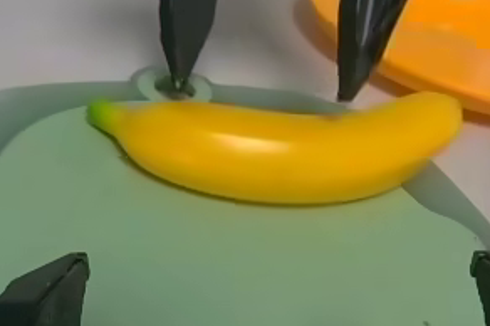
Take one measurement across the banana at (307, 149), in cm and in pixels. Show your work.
True span ~ 12.9 cm
Edge pixels: (127, 155), (443, 146)
Span in pixels = sqrt((443 - 127)**2 + (155 - 146)**2) = 316 px
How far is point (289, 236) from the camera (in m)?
0.246
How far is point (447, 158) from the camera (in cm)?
31.2
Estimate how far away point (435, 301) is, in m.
0.234
